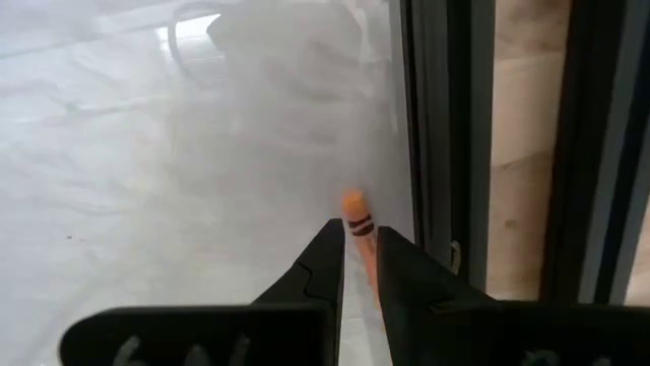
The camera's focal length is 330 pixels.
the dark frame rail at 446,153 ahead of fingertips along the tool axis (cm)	0.5
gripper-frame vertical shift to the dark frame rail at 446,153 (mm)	28 up
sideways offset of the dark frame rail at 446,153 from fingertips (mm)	27 right
